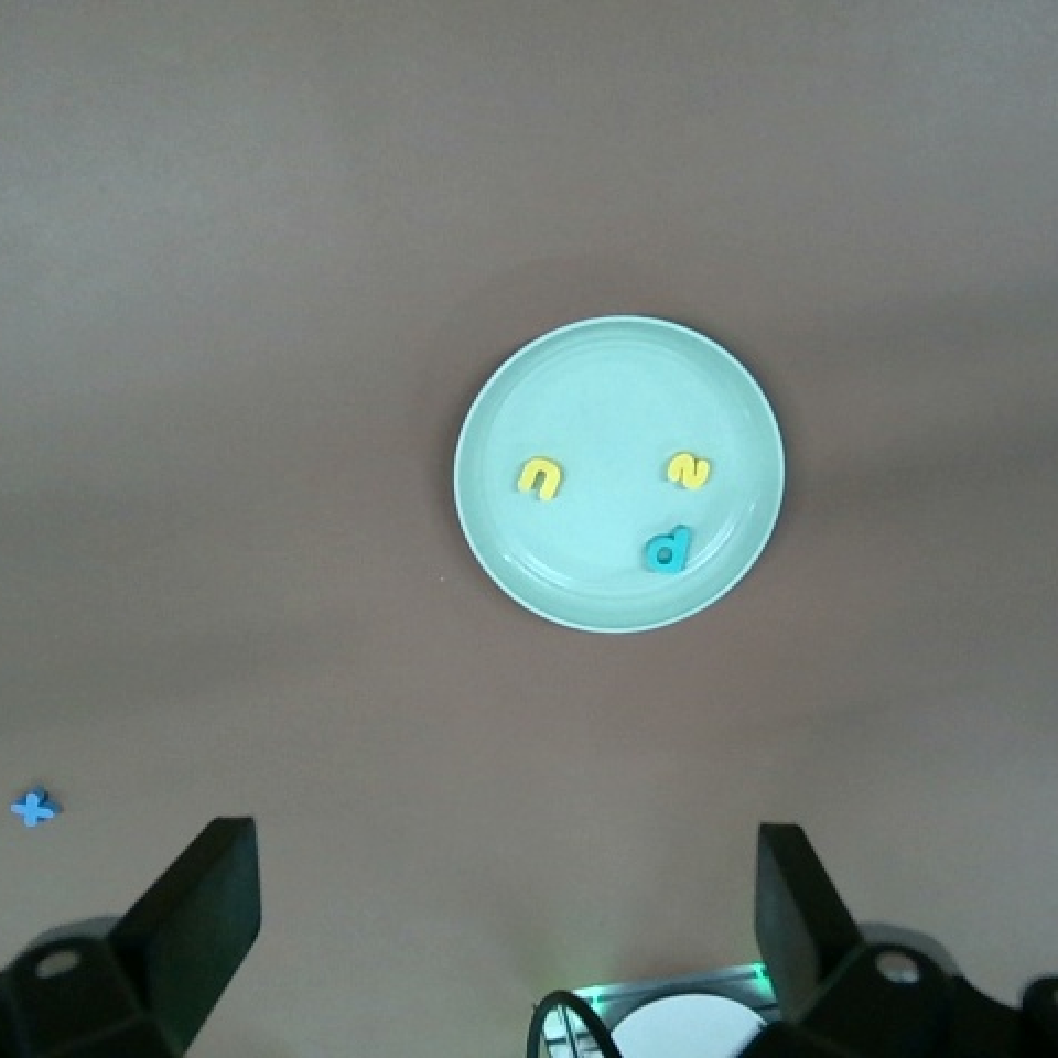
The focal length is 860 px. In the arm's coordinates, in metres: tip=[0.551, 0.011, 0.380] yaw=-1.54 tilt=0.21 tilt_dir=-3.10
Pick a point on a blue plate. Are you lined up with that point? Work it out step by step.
Blue plate: pixel (618, 461)
Spot straight below the gripper: (545, 433)
Gap right in the image ≈ 0.045 m
Gap up in the image ≈ -0.019 m
Image right, in the arm's axes = (cos(yaw), sin(yaw)) = (cos(-1.54), sin(-1.54)) = (0.031, -1.000)
Image up, in the arm's axes = (-sin(yaw), cos(yaw)) = (1.000, 0.031)
Move = gap right * image right + gap up * image up = 0.045 * (0.031, -1.000) + (-0.019) * (1.000, 0.031) = (-0.018, -0.046) m
Target = tip + move = (0.551, 0.011) + (-0.018, -0.046) = (0.533, -0.035) m
Length of the move = sqrt((-0.018)^2 + (-0.046)^2) = 0.049 m
Lined up (within 0.02 m)? 0.049 >= 0.02, so no
